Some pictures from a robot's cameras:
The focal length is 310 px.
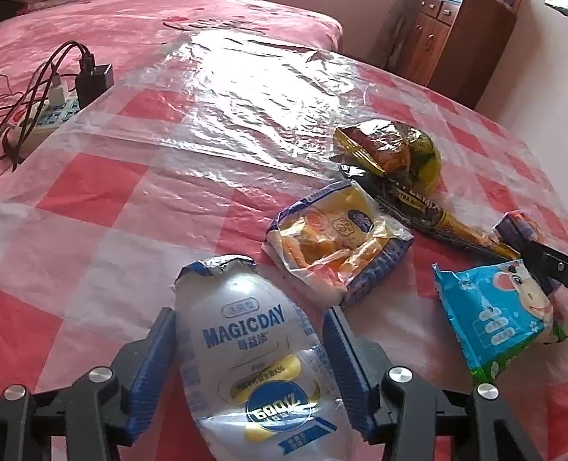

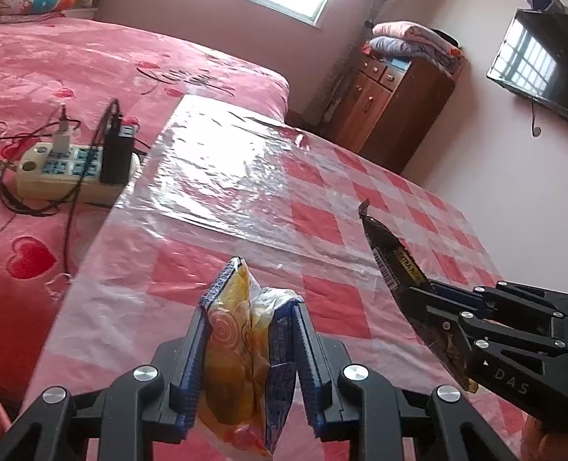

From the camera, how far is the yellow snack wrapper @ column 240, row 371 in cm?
Maybe 9.9 centimetres.
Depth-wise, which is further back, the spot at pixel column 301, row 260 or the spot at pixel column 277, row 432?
The more distant is the spot at pixel column 301, row 260.
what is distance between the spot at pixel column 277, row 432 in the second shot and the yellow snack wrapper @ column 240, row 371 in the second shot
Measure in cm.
About 3.0 centimetres, straight-line.
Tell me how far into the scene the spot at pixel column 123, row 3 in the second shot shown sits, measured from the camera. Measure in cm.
The camera is 191.7 centimetres from the spot at pixel column 123, row 3 in the second shot shown.
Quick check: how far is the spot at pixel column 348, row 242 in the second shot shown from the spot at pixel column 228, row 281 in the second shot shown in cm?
Estimated: 22.1 centimetres.
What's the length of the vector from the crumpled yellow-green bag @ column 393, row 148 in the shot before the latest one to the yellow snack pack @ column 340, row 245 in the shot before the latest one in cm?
About 8.5 centimetres.
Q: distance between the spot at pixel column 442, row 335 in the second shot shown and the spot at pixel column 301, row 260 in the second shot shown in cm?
Estimated: 13.8 centimetres.
